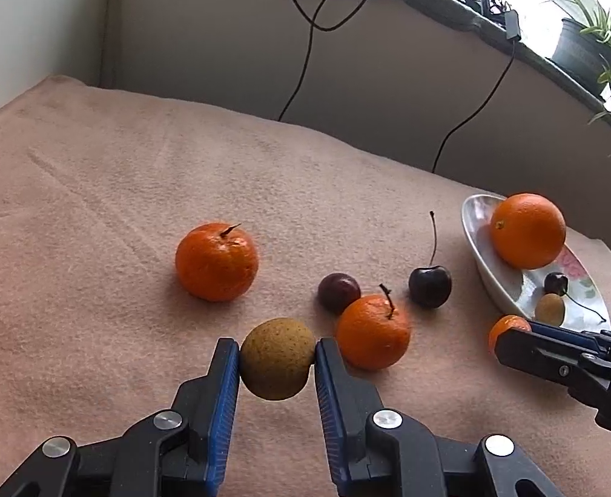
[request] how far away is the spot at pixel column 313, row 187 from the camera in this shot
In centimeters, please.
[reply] about 28.0 cm
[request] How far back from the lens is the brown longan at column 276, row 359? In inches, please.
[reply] about 4.3 in
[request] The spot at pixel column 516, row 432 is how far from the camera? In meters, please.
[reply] about 0.173 m
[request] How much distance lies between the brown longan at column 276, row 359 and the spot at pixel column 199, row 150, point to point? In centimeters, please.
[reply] about 20.7 cm
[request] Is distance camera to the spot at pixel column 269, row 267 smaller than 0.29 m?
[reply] yep
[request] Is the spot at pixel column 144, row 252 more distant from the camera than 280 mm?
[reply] nope
